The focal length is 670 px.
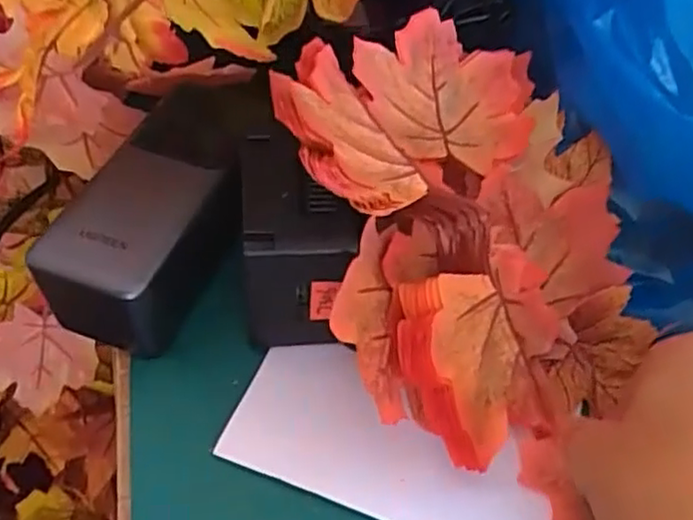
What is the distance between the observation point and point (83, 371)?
0.454m

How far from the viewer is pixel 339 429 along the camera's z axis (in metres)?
0.316

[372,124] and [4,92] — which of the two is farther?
[4,92]

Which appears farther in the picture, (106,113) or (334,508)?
(106,113)

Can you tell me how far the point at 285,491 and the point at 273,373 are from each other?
58 mm

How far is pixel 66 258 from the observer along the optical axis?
27.4 cm

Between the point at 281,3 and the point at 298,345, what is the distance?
168 millimetres

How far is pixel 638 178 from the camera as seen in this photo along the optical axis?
29.7 cm

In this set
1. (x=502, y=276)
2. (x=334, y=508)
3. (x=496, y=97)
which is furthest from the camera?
(x=496, y=97)

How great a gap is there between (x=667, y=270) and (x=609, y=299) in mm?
38

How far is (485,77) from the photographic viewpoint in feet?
1.130

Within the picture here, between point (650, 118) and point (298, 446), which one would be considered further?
point (298, 446)

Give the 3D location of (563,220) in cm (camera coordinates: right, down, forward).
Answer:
(10.3, -1.9, 31.6)

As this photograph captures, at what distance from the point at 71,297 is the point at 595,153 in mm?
240

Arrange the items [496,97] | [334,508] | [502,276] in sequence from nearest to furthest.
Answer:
[334,508] < [502,276] < [496,97]

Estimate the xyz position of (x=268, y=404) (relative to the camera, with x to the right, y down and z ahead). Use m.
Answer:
(-0.036, 0.067, 0.313)

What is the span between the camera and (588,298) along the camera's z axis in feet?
1.043

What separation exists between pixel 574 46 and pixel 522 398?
0.530 feet

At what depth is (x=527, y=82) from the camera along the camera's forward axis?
338 millimetres

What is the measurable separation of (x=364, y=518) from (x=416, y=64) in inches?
8.30

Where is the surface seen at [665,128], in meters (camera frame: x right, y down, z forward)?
(0.126, -0.052, 0.262)

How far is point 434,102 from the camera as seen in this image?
0.324 meters

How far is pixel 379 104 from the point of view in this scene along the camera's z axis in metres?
0.317
